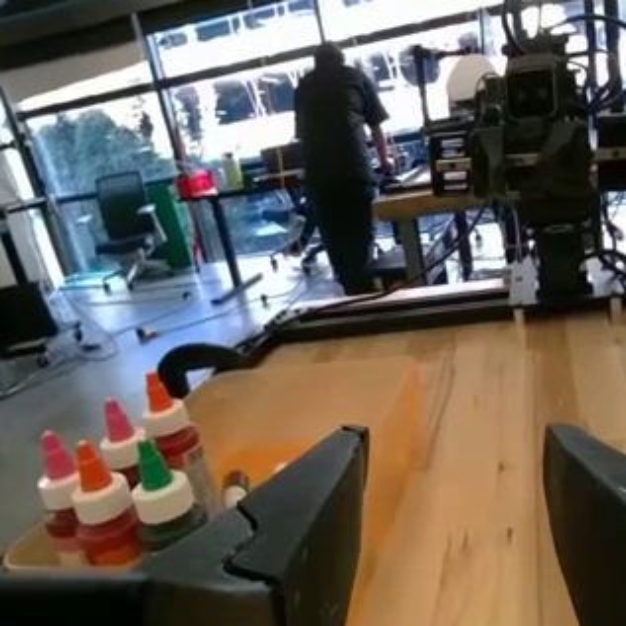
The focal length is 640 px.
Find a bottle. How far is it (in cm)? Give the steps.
Position in the image: (107, 536)
Edge pixels: (75, 507), (131, 499)
Size in pixels = √((131 - 75)² + (507 - 499)²) = 57 px
Actual size ≈ 2.6 cm
Depth = focal length × actual size / size in pixels = 640 × 2.6 / 57 = 29.2 cm
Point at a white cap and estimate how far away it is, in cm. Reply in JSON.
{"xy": [164, 504], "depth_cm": 30.6}
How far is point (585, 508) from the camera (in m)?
0.085
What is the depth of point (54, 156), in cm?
486.0
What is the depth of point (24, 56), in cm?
466.7
